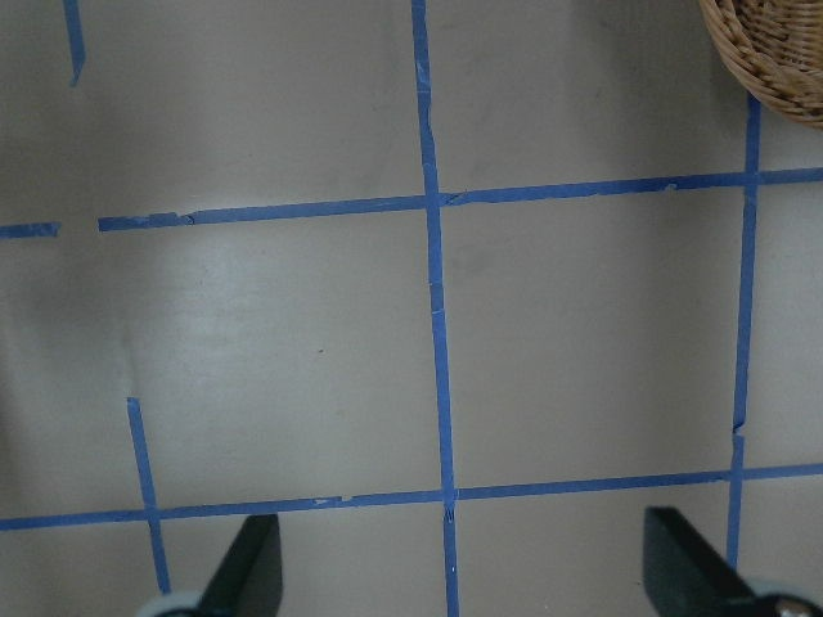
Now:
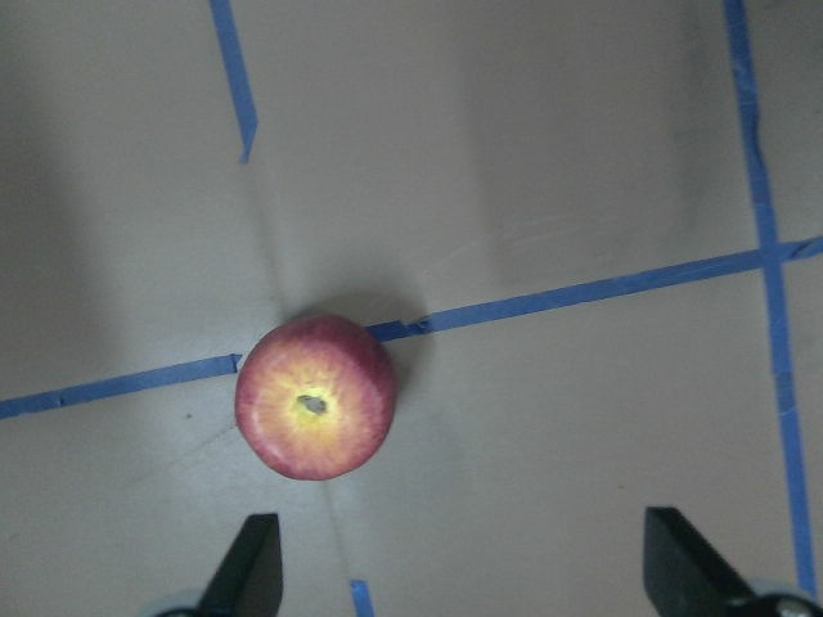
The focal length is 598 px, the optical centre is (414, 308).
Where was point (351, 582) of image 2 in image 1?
[128, 398]
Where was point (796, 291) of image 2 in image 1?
[449, 228]
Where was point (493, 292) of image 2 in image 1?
[241, 200]
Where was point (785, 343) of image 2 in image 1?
[439, 263]
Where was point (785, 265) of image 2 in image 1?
[441, 209]
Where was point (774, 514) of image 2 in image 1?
[427, 384]
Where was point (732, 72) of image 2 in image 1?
[413, 69]
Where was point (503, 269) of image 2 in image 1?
[249, 185]
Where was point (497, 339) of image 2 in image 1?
[242, 235]
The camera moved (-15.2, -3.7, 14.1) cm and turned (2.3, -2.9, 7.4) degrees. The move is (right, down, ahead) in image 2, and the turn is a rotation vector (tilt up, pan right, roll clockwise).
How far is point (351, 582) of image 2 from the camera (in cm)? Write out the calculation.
Match in image 1: (128, 398)
Lens distortion: small
Corrected for the turn = (128, 398) rotated by (-2.3, 2.9, -7.4) degrees = (177, 454)
Shift in x = 177 − 351 = -174 px
Pixels from centre = 177 − 414 = -237 px
Depth = (focal length × move right − pixels from centre × move ahead) ÷ shift = (598 × (-15.2) − (-237) × 14.1) ÷ (-174) = (-9089.6 − (-3341.7)) ÷ (-174) = -5747.9 ÷ (-174) = 33.0 cm
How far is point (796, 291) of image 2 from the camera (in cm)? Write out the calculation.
Match in image 1: (449, 228)
Lens distortion: small
Corrected for the turn = (449, 228) rotated by (-2.3, 2.9, -7.4) degrees = (470, 246)
Shift in x = 470 − 796 = -326 px
Pixels from centre = 470 − 414 = 56 px
Depth = (focal length × move right − pixels from centre × move ahead) ÷ shift = (598 × (-15.2) − 56 × 14.1) ÷ (-326) = (-9089.6 − 789.6) ÷ (-326) = -9879.2 ÷ (-326) = 30.3 cm
